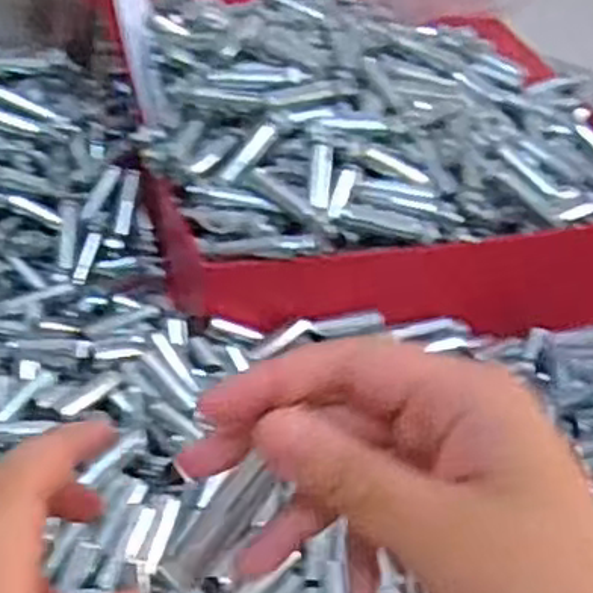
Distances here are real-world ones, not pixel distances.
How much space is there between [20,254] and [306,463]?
365mm

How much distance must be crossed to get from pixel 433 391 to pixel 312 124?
12.19 inches

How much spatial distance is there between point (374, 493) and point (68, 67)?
51.4 centimetres

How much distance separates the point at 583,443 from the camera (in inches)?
19.16

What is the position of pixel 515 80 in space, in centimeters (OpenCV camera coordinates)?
(14.8, -14.4, 65.4)

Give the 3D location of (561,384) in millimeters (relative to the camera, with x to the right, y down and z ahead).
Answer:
(145, 49, 516)

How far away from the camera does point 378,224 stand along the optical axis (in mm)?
494

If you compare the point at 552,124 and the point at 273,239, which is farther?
the point at 552,124

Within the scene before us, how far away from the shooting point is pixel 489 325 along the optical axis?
21.81 inches

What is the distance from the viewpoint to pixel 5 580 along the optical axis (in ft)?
0.708

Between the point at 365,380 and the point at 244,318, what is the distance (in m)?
0.247

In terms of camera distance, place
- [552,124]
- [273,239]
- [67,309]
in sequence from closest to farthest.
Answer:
[273,239]
[67,309]
[552,124]

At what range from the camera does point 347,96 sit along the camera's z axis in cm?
54.1

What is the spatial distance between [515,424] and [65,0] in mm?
543

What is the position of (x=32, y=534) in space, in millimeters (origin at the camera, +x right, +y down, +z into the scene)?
(-64, 58, 226)

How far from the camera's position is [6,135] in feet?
1.884

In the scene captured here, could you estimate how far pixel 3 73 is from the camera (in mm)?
624

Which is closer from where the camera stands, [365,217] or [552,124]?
[365,217]

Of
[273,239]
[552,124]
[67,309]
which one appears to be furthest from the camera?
[552,124]

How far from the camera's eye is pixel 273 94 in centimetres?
53.0

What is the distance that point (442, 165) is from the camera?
0.526 meters

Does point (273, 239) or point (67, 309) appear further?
point (67, 309)

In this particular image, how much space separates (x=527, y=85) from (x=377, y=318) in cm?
25.7
